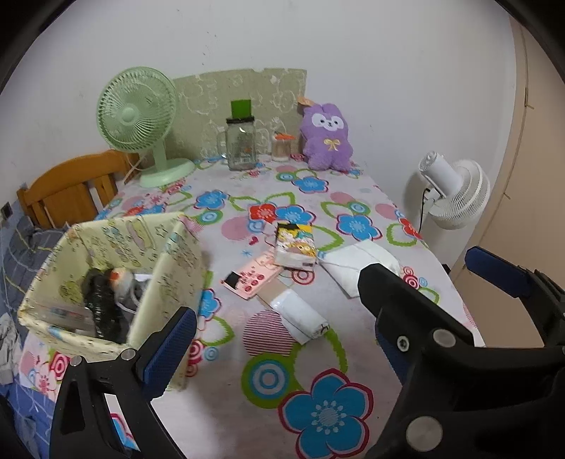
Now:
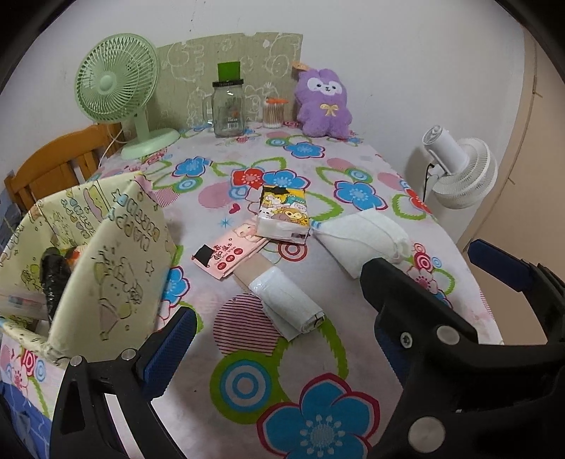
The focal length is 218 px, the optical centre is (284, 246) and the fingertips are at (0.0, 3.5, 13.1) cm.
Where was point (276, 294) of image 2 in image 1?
[291, 310]
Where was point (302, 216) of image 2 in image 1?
[311, 249]
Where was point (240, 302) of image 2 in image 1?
[263, 317]
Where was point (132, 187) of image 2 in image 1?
[180, 227]
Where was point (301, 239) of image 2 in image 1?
[310, 267]
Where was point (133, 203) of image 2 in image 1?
[181, 240]
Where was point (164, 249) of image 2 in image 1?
[200, 274]
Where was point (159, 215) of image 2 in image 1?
[197, 248]
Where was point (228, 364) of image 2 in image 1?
[255, 363]
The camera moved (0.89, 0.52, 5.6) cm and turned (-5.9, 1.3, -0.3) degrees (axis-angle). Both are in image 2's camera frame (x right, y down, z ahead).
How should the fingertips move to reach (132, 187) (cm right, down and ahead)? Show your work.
Same point in image 1: (180, 227)
Lens distortion: too large to triangulate
Estimated depth ≈ 12.7 cm
Right of the camera ≈ -11.1 cm
Down from the camera ≈ -4.3 cm
From the fingertips = (right, down, depth) - fingertips = (-11.1, -4.3, 12.7) - (0.0, 3.5, 13.1) = (-11.1, -7.8, -0.4) cm
Between the fingers? no
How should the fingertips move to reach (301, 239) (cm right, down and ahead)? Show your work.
Same point in image 1: (310, 267)
Lens distortion: small
With the camera's turn undone = (310, 267) rotated by (5.9, -1.3, 0.3) degrees = (305, 245)
Parallax in y = 245 - 239 = 6 px, too small to triangulate
Estimated depth ≈ 21.4 cm
Right of the camera = (x - centre x) · depth / focal length = (301 - 284) · 21.4 / 218 = 1.7 cm
Down from the camera = (y - centre y) · depth / focal length = (239 - 246) · 21.4 / 218 = -0.7 cm
From the fingertips = (right, down, depth) - fingertips = (1.7, -0.7, 21.4) - (0.0, 3.5, 13.1) = (1.7, -4.2, 8.3) cm
Between the fingers? no
